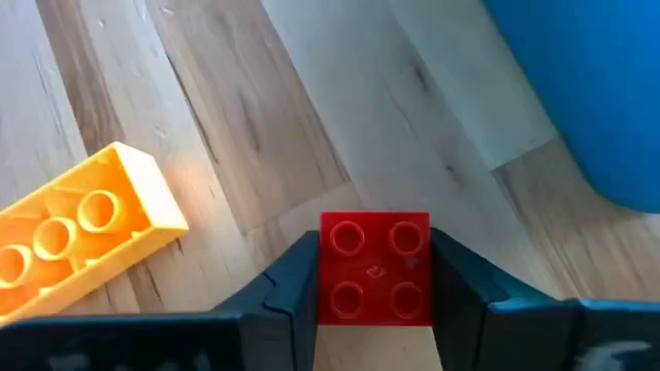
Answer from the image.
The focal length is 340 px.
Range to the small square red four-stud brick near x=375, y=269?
Approximately 93 mm.
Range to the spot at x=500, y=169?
Approximately 114 mm.
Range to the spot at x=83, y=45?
Approximately 136 mm.
